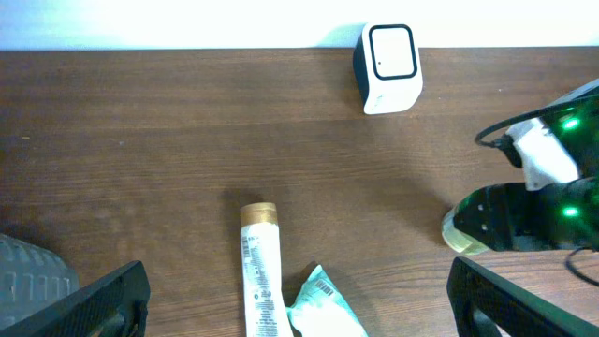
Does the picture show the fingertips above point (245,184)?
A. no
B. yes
A
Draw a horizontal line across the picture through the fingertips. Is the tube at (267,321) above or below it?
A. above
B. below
B
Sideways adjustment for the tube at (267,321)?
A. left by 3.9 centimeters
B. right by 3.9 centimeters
A
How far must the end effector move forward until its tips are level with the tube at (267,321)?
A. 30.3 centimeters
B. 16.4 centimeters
B
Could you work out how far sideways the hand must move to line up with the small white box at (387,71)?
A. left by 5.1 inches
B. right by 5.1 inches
B
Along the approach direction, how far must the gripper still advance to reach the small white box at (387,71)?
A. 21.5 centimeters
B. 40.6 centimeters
B
